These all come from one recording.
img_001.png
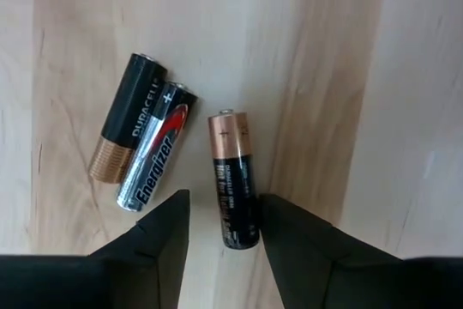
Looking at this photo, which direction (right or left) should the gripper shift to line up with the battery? Left
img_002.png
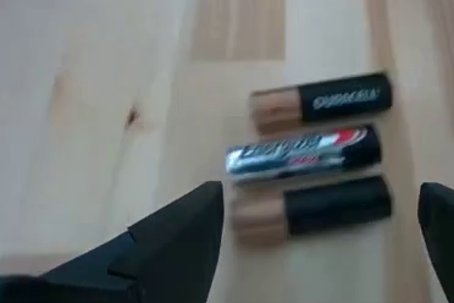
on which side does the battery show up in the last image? Right
